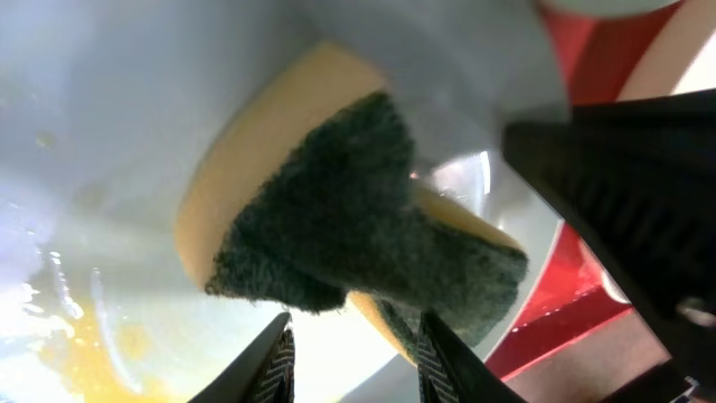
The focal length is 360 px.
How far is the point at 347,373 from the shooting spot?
0.501ft

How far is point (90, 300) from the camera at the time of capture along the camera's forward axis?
9.1 centimetres

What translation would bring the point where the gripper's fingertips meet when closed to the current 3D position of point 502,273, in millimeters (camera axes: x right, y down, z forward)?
(43, -13, 12)

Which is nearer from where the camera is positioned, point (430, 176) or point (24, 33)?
point (24, 33)

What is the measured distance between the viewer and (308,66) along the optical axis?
0.272 feet

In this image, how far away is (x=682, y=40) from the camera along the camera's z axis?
123 millimetres

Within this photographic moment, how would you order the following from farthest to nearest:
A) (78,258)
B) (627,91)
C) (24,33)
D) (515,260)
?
(627,91) > (515,260) > (78,258) > (24,33)

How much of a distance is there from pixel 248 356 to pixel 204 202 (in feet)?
0.12

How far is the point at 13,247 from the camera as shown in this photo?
78 mm

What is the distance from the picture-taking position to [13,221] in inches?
2.98

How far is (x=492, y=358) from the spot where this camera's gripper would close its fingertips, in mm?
128

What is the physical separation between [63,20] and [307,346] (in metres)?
0.12

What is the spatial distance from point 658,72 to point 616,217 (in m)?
0.07

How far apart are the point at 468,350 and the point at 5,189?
9.8 cm

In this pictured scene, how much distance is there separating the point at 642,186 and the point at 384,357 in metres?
0.12

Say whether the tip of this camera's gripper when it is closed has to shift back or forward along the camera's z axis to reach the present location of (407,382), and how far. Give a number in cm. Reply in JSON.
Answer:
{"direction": "forward", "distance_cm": 7.4}

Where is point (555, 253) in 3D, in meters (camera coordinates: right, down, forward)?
(0.097, 0.025, 0.179)

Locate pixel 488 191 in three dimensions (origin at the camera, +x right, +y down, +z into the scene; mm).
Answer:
(47, -4, 132)

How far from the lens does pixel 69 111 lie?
0.07 meters

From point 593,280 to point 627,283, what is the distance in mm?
133

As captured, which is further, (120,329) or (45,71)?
(120,329)

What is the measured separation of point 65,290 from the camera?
3.42 inches

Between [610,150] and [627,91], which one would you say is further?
[627,91]

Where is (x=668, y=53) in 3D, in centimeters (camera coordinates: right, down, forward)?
(10.9, -5.2, 12.7)

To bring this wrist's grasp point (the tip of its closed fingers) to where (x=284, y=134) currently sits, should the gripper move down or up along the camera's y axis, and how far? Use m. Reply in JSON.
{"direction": "up", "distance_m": 0.048}

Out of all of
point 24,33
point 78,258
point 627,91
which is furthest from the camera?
point 627,91

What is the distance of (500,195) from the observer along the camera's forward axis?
0.14 meters
